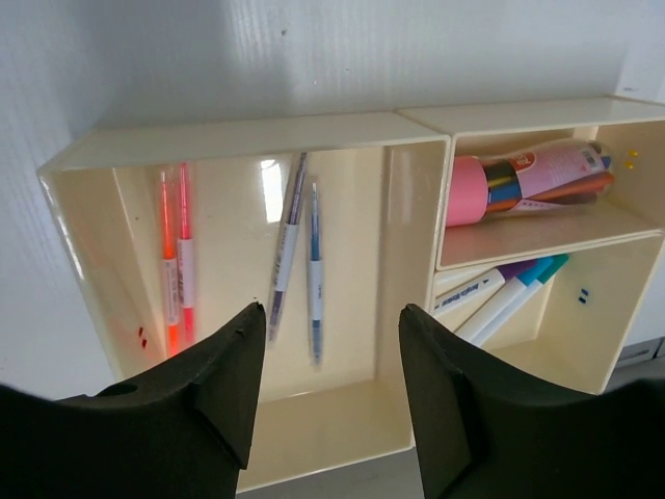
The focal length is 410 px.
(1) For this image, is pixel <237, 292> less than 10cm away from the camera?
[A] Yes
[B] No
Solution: [B] No
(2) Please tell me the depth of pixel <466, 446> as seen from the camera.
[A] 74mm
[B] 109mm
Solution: [A] 74mm
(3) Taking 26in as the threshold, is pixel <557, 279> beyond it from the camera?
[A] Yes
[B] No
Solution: [B] No
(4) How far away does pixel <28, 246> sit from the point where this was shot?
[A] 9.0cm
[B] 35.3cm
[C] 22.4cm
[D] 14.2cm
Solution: [C] 22.4cm
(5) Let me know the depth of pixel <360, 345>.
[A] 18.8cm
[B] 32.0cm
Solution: [B] 32.0cm
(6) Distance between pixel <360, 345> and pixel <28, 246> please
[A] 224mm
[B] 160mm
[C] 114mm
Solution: [A] 224mm
